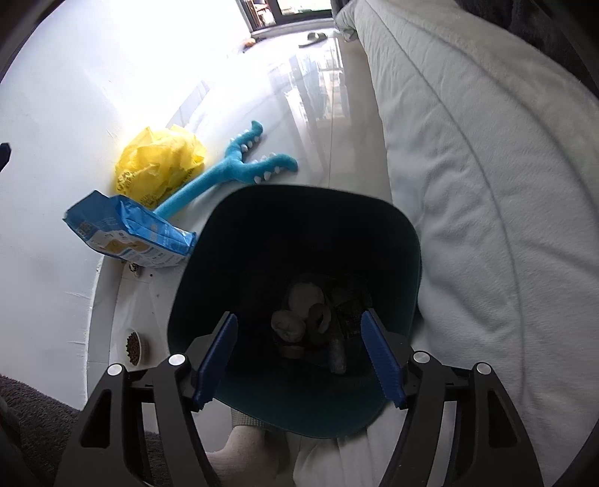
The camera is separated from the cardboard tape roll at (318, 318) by 42 cm.
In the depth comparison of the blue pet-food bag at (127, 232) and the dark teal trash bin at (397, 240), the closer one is the dark teal trash bin.
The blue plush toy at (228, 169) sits 61 cm from the camera.
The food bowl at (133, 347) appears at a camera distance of 51 cm.
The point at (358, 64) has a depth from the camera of 79 cm.
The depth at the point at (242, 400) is 18 cm.
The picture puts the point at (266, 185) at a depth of 24 cm.
